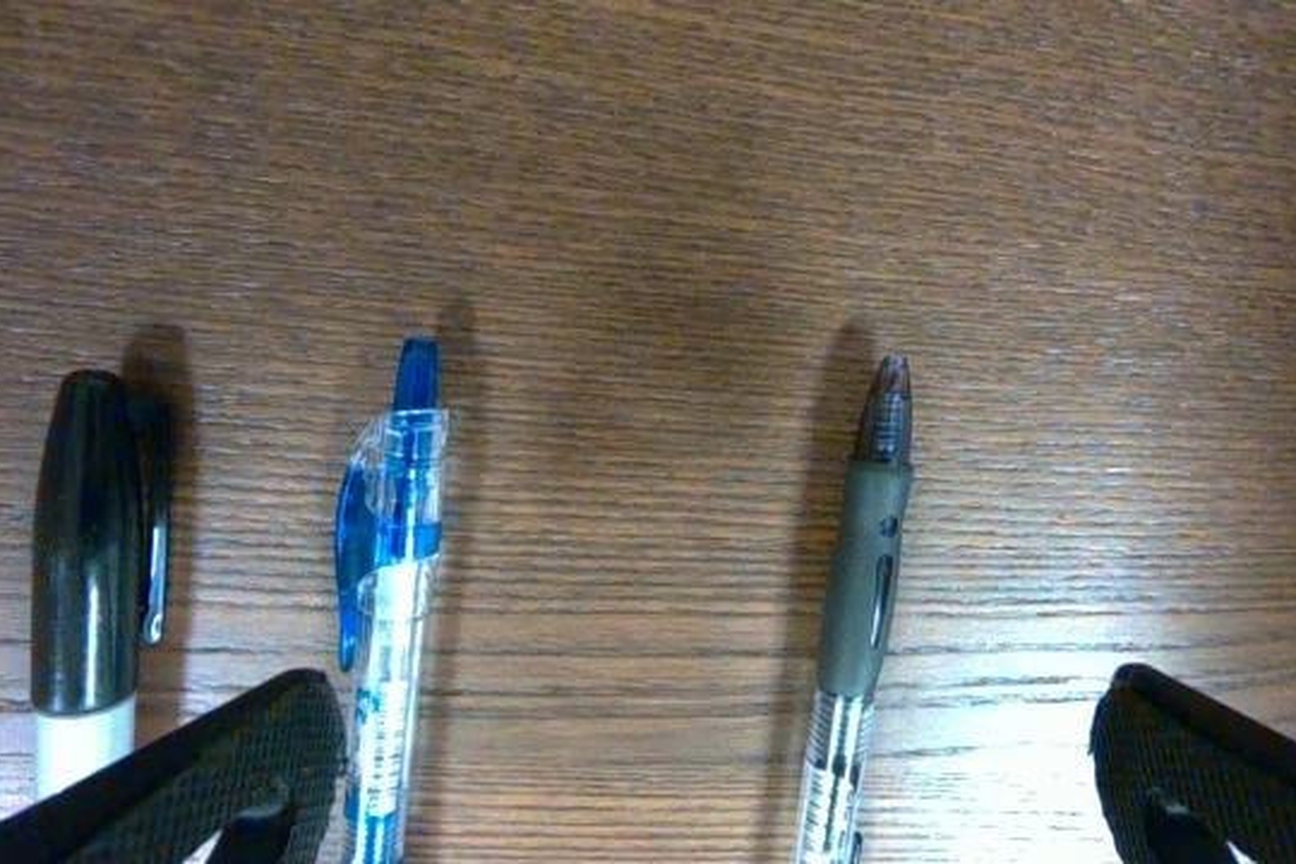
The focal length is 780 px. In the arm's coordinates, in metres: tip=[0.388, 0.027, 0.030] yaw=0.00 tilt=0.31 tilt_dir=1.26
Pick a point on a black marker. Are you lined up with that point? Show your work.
Black marker: at (82, 553)
Going straight down, the gripper lands at: (703, 592)
Offset right in the picture: about -0.090 m
Offset up in the picture: about 0.014 m
Picture right, in the arm's axes = (cos(yaw), sin(yaw)) = (cos(0.00), sin(0.00)) = (1.000, 0.000)
Picture up, in the arm's axes = (-sin(yaw), cos(yaw)) = (0.000, 1.000)
Move = offset right * picture right + offset up * picture up = -0.090 * (1.000, 0.000) + 0.014 * (0.000, 1.000) = (-0.090, 0.014) m
Goal = tip + move = (0.388, 0.027) + (-0.090, 0.014) = (0.298, 0.041) m
Length of the move = sqrt((-0.090)^2 + 0.014^2) = 0.091 m
Lined up (within 0.02 m)? 0.091 >= 0.02, so no
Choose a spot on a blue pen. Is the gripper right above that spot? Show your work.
Blue pen: at (392, 598)
Going straight down, the gripper lands at: (703, 592)
Offset right in the picture: about -0.049 m
Offset up in the picture: about 0.004 m
Picture right, in the arm's axes = (cos(yaw), sin(yaw)) = (cos(0.00), sin(0.00)) = (1.000, 0.000)
Picture up, in the arm's axes = (-sin(yaw), cos(yaw)) = (0.000, 1.000)
Move = offset right * picture right + offset up * picture up = -0.049 * (1.000, 0.000) + 0.004 * (0.000, 1.000) = (-0.049, 0.004) m
Goal = tip + move = (0.388, 0.027) + (-0.049, 0.004) = (0.339, 0.031) m
Length of the move = sqrt((-0.049)^2 + 0.004^2) = 0.049 m
Lined up (within 0.02 m)? 0.049 >= 0.02, so no
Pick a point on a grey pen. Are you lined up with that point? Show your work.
Grey pen: at (870, 553)
Going straight down, the gripper lands at: (703, 592)
Offset right in the picture: about 0.026 m
Offset up in the picture: about 0.010 m
Picture right, in the arm's axes = (cos(yaw), sin(yaw)) = (cos(0.00), sin(0.00)) = (1.000, 0.000)
Picture up, in the arm's axes = (-sin(yaw), cos(yaw)) = (0.000, 1.000)
Move = offset right * picture right + offset up * picture up = 0.026 * (1.000, 0.000) + 0.010 * (0.000, 1.000) = (0.026, 0.010) m
Goal = tip + move = (0.388, 0.027) + (0.026, 0.010) = (0.414, 0.037) m
Length of the move = sqrt(0.026^2 + 0.010^2) = 0.028 m
Lined up (within 0.02 m)? 0.028 >= 0.02, so no
